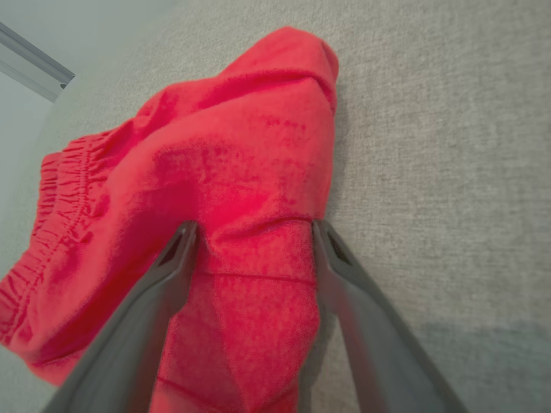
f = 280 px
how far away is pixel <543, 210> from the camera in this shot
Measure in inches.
The depth is 3.4 in.
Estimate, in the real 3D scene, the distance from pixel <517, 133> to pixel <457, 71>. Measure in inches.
Looks like 1.3 in.
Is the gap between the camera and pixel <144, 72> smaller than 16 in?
Yes
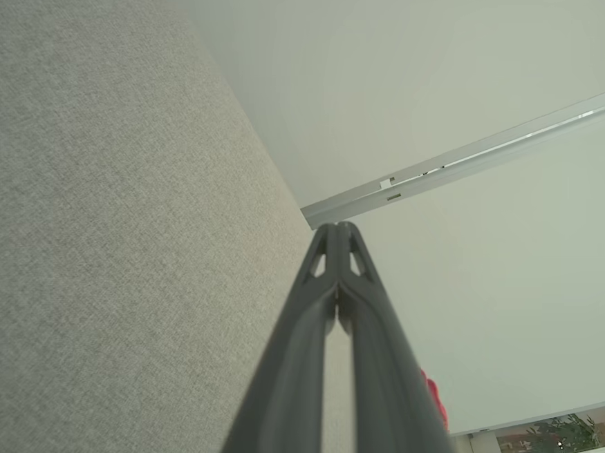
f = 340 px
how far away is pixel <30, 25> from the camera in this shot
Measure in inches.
The depth is 7.3 in.
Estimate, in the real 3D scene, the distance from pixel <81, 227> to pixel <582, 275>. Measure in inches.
Looks like 41.2 in.
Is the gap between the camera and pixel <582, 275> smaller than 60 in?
Yes
